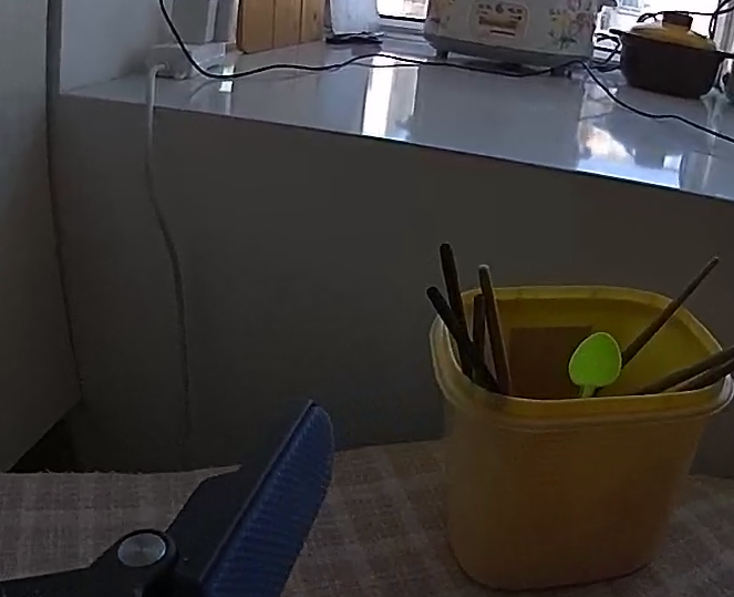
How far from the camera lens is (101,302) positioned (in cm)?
62.6

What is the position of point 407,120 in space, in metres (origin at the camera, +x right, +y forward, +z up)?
(0.031, 0.543, 0.144)

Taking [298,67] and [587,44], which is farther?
[587,44]

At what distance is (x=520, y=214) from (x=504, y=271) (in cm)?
4.6

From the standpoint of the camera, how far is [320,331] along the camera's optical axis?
0.558 m

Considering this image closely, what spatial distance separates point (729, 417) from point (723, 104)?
1.938ft

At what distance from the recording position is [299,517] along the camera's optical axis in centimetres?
10.0

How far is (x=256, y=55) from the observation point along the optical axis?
0.818 metres

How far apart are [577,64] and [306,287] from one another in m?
0.601

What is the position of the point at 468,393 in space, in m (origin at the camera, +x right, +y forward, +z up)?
(0.044, 0.295, -0.042)

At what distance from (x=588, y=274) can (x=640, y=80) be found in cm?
59.2

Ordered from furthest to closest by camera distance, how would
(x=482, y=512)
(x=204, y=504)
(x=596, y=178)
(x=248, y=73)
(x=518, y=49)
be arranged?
1. (x=518, y=49)
2. (x=248, y=73)
3. (x=596, y=178)
4. (x=482, y=512)
5. (x=204, y=504)

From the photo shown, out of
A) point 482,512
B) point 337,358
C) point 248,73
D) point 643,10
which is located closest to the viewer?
point 482,512

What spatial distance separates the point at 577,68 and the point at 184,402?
0.785 meters

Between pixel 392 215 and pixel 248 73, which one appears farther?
pixel 248 73

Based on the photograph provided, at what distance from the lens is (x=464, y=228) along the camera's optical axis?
0.487m

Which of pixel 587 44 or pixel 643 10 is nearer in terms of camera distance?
pixel 587 44

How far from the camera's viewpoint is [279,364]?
1.915ft

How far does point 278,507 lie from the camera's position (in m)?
0.094

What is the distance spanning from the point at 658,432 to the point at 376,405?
0.310 metres

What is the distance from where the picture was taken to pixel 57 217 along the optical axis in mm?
604

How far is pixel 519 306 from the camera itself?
380 millimetres

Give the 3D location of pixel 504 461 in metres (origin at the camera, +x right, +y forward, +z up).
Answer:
(0.059, 0.298, -0.074)
